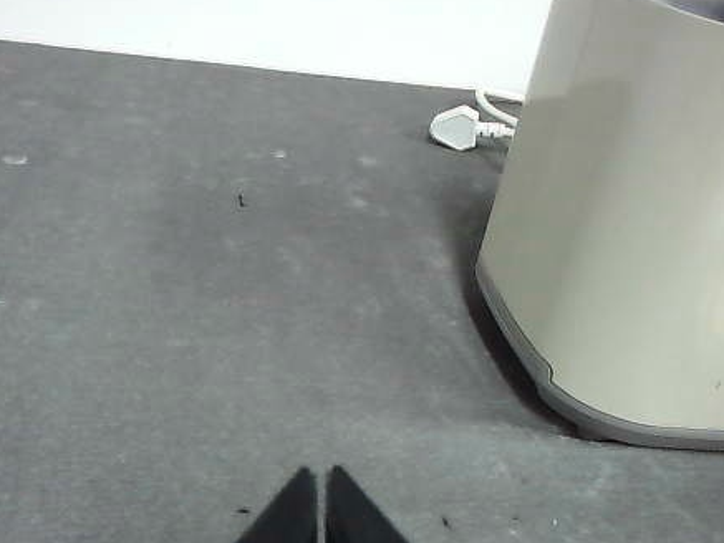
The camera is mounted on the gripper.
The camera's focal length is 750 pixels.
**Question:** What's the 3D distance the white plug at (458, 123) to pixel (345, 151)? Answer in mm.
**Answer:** 100 mm

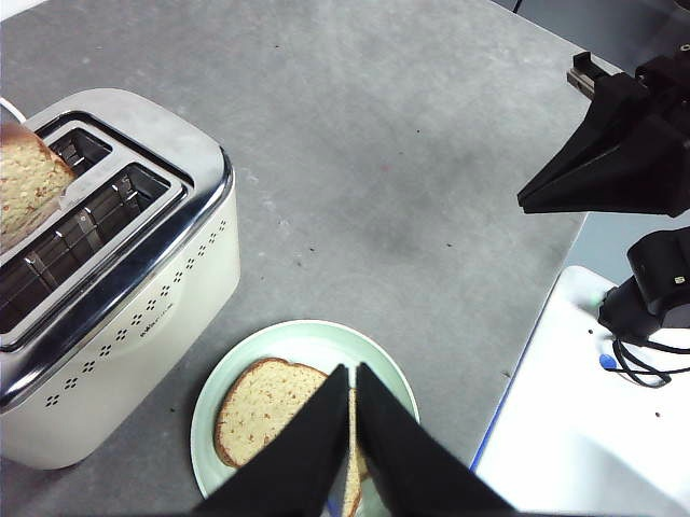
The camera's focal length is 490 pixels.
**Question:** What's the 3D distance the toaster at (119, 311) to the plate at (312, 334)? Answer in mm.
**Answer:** 224 mm

